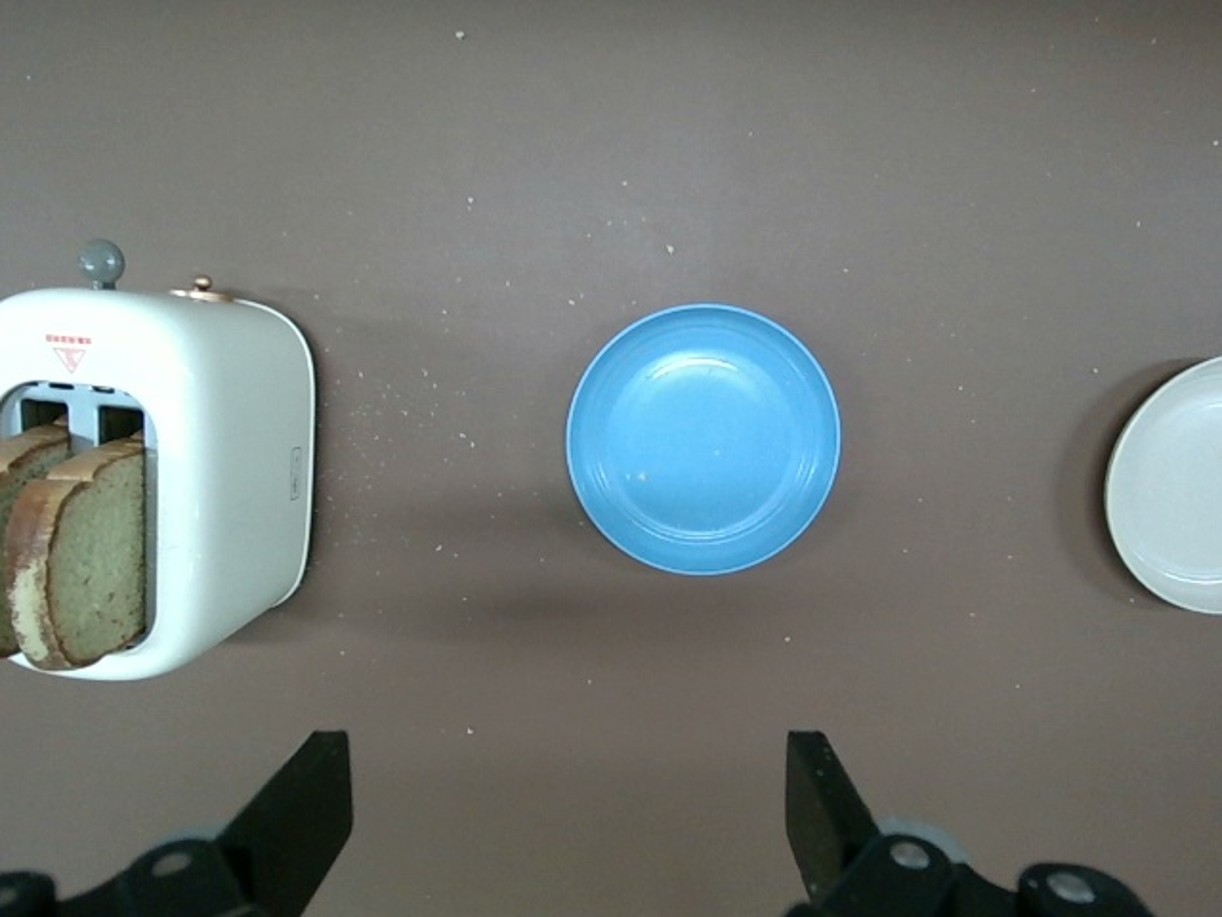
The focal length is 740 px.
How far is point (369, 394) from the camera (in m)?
0.556
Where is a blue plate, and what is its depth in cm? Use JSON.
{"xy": [701, 415], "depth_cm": 55.1}
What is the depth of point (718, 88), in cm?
52.3
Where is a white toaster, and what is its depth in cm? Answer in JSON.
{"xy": [201, 367], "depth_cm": 40.7}
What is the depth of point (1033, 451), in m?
0.563
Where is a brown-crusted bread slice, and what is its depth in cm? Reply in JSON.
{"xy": [73, 539], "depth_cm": 35.2}
